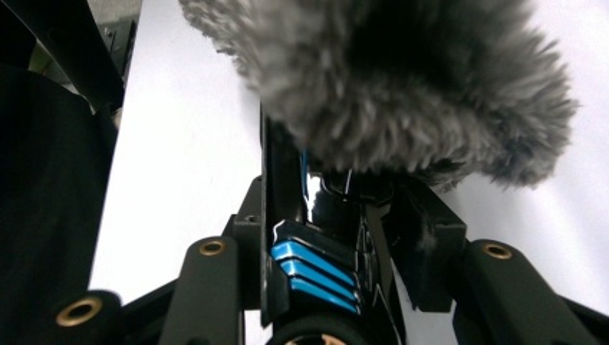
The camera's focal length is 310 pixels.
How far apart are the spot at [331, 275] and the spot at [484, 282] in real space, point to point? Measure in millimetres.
~30 mm.
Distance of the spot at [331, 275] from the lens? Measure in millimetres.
~69 mm.
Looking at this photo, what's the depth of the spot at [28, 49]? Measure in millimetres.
~917 mm.
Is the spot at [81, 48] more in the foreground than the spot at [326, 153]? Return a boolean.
False
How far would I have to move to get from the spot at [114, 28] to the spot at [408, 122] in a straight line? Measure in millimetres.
~1522 mm.
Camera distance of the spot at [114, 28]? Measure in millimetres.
~1245 mm.
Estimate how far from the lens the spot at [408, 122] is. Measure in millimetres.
~73 mm.
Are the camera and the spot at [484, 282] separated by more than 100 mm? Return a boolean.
False
